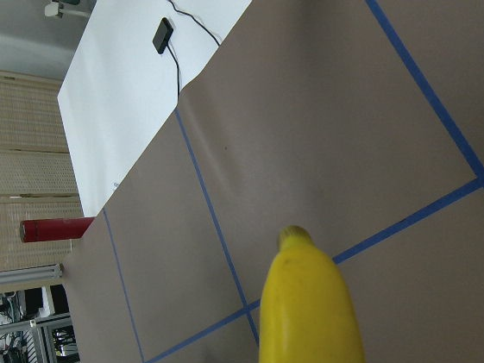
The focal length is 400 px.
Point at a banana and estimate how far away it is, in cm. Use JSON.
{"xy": [311, 353], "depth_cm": 11.2}
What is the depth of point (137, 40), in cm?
107.2
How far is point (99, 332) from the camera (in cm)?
105.7
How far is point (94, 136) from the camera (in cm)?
129.6
